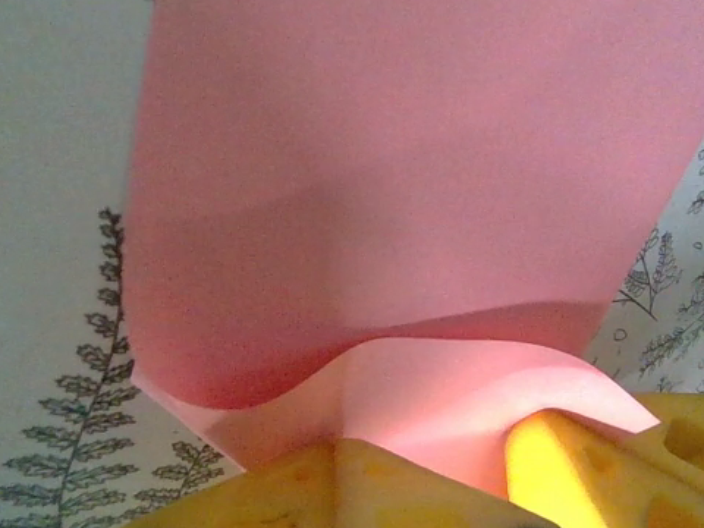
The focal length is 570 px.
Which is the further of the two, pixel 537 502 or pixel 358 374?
pixel 537 502

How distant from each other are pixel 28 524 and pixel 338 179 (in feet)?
0.184

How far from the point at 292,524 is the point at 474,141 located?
0.178 feet

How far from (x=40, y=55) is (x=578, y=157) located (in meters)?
0.079

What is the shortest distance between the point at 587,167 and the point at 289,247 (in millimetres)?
55

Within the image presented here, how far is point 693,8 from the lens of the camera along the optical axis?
0.305ft

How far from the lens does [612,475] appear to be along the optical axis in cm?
10.1

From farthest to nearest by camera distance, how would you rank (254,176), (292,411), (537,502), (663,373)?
(663,373)
(537,502)
(292,411)
(254,176)

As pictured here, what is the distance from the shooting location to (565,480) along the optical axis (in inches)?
4.06

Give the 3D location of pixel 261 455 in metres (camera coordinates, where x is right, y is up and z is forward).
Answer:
(-0.013, -0.028, 0.084)

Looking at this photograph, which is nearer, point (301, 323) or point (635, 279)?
point (301, 323)

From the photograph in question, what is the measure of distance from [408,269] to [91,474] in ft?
0.163

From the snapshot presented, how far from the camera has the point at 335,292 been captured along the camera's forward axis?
0.254 ft

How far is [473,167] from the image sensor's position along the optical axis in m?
0.081

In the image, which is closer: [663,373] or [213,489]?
[213,489]

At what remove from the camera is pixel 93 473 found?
2.71 inches

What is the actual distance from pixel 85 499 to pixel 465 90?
7.1 cm

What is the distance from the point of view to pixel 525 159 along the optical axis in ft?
0.283

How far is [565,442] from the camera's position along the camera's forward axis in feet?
0.353

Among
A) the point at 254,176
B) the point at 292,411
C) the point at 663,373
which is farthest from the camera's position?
the point at 663,373

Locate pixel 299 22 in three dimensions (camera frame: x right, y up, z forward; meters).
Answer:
(-0.005, 0.025, 0.058)

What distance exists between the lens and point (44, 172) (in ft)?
0.166

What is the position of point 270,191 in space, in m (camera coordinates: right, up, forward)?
(-0.009, 0.008, 0.065)
